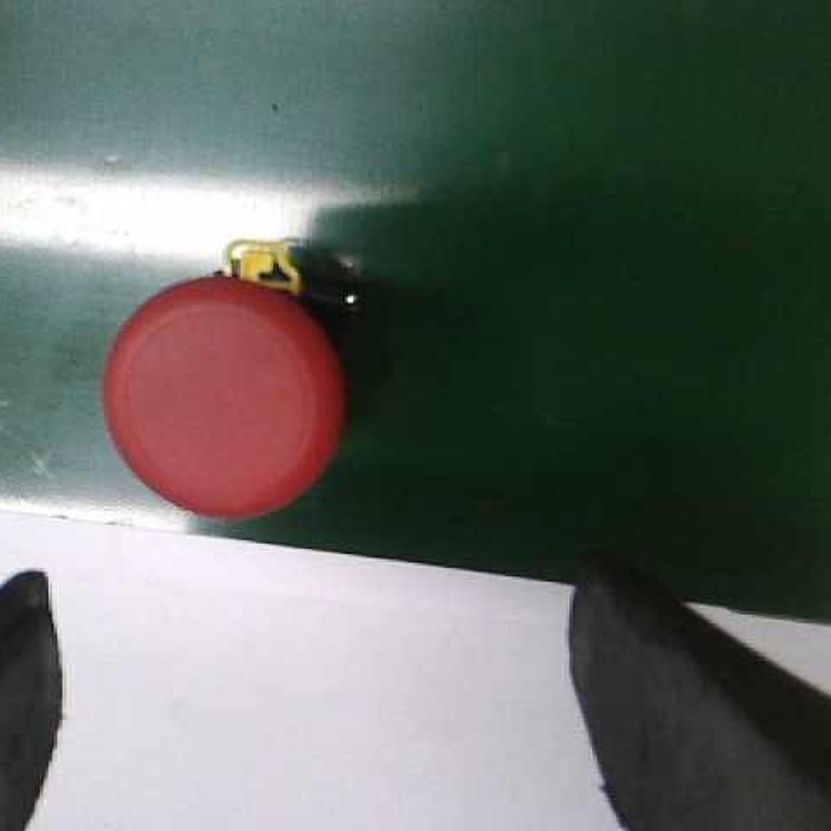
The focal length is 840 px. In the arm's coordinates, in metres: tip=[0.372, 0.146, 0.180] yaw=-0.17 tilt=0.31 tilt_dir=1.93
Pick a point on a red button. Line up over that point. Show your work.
Red button: pixel (225, 397)
Spot straight below the gripper: (375, 496)
Error right in the image ≈ -0.016 m
Error up in the image ≈ 0.031 m
Image right, in the arm's axes = (cos(yaw), sin(yaw)) = (cos(-0.17), sin(-0.17)) = (0.986, -0.169)
Image up, in the arm's axes = (-sin(yaw), cos(yaw)) = (0.169, 0.986)
Move = error right × image right + error up × image up = -0.016 × (0.986, -0.169) + 0.031 × (0.169, 0.986) = (-0.011, 0.033) m
Target = tip + move = (0.372, 0.146) + (-0.011, 0.033) = (0.361, 0.179) m
Distance to move = √((-0.011)² + 0.033²) = 0.035 m
Lined up to begin with (within 0.02 m)? 0.035 ≥ 0.02, so no
